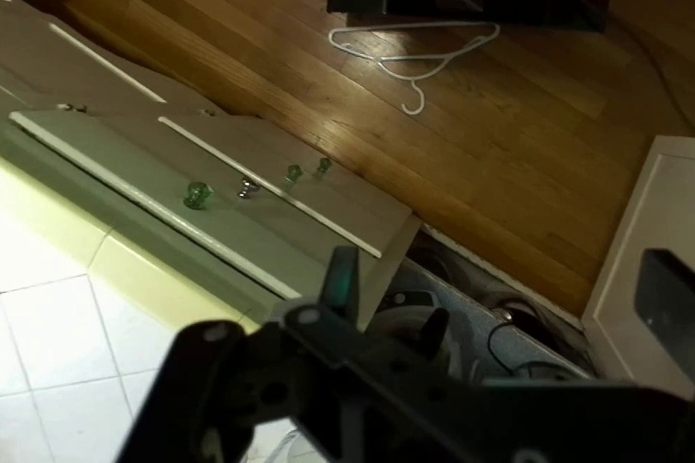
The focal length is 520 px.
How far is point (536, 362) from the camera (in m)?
1.035
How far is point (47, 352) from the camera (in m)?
0.544
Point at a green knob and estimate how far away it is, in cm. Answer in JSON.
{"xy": [199, 191], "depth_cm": 64.4}
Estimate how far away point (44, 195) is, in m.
0.510
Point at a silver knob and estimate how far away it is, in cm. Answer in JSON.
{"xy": [249, 187], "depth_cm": 77.9}
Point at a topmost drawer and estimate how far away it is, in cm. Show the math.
Pixel: (335, 196)
Opposite edges: (206, 116), (396, 234)
Apparent size = √((396 - 206)² + (234 - 116)²) = 224 px
Actual size ≈ 45.5 cm
Depth = focal length · actual size / apparent size = 520 · 45.5 / 224 = 105.6 cm
